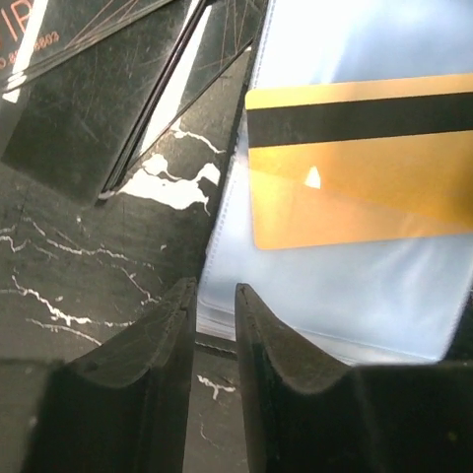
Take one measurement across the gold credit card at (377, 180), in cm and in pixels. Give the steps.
Physical size: about 5.4 cm
Edges: (370, 81), (382, 240)
Size in the image = sqrt((382 - 370)^2 + (240 - 81)^2) = 159 px
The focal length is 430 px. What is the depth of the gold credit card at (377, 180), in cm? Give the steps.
Distance = focal length * physical size / size in the image = 430 * 5.4 / 159 = 14.6 cm
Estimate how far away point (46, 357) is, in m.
0.174
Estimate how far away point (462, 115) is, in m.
0.142
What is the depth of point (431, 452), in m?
0.029
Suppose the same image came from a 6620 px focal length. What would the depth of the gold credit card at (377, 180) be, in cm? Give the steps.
Distance = focal length * physical size / size in the image = 6620 * 5.4 / 159 = 224.8 cm
